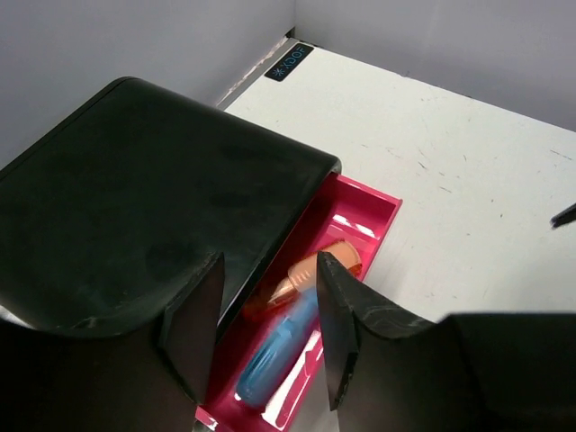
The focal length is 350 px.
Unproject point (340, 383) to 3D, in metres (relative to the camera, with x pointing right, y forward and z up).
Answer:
(0.015, 0.088, -0.041)

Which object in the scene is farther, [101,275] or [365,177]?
[365,177]

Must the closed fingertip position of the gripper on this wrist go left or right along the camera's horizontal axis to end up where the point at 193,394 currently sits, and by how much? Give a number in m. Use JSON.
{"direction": "left", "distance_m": 0.020}

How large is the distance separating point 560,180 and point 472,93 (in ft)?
0.666

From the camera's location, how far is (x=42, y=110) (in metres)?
0.324

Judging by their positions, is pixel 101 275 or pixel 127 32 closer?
pixel 101 275

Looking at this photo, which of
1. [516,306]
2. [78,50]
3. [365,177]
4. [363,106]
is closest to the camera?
[78,50]

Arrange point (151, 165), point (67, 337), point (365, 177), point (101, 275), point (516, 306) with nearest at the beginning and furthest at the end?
point (67, 337), point (101, 275), point (151, 165), point (516, 306), point (365, 177)

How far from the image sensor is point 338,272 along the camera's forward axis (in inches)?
4.53

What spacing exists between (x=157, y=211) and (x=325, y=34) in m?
0.560

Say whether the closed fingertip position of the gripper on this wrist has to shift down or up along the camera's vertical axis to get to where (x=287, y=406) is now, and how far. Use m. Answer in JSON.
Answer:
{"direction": "down", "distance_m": 0.081}

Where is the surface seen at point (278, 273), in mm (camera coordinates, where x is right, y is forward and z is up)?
(-2, 230, -35)

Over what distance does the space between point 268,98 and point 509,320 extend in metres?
0.544

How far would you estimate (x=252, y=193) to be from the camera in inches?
8.53

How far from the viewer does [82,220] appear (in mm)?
209

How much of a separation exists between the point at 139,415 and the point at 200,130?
20.6 cm

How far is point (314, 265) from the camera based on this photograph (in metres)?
0.231

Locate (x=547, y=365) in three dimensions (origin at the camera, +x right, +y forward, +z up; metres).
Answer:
(0.024, 0.031, -0.013)

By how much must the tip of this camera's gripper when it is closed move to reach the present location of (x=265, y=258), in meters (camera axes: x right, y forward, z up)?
(-0.003, 0.045, -0.005)

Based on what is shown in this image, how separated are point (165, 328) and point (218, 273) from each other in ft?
0.196

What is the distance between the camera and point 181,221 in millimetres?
207

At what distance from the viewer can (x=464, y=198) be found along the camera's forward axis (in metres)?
0.430

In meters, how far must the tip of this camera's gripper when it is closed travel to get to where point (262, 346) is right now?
0.075

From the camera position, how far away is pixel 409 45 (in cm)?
56.8

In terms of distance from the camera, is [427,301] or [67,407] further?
[427,301]

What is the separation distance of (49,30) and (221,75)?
0.261 metres

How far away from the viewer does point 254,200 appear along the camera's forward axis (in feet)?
0.703
